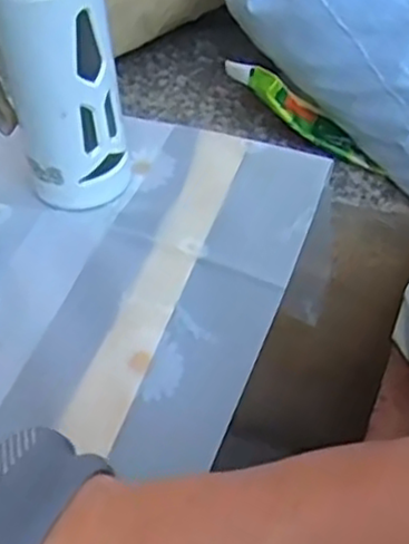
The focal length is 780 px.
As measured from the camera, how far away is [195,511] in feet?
1.135

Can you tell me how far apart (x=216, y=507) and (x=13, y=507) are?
0.282 ft

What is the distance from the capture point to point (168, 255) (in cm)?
53.8

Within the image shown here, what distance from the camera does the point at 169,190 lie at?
0.587 m

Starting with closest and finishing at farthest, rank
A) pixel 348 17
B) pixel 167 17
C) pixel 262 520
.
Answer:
pixel 262 520 < pixel 348 17 < pixel 167 17

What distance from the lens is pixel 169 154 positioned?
2.010ft

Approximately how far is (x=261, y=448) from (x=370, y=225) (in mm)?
418

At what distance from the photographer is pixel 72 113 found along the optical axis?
1.687 feet

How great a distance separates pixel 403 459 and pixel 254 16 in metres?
0.477

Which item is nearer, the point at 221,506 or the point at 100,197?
the point at 221,506

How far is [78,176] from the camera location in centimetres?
55.5

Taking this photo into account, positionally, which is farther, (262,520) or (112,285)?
(112,285)

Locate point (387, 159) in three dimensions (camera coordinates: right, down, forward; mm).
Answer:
(165, -101, 688)

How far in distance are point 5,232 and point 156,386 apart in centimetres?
16.6

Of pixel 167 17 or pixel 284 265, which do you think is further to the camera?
pixel 167 17

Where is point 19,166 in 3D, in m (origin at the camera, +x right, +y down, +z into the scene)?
(-0.138, -0.080, 0.601)

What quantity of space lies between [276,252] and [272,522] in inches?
9.32

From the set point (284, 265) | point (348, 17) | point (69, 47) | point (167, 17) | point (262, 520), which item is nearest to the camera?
point (262, 520)

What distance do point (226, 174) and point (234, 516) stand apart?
30.1 cm

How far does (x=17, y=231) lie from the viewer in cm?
56.2

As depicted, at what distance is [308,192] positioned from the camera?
58.9cm

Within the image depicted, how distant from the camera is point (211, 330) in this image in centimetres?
51.3

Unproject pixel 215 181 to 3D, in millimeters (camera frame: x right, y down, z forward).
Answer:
(8, -68, 586)
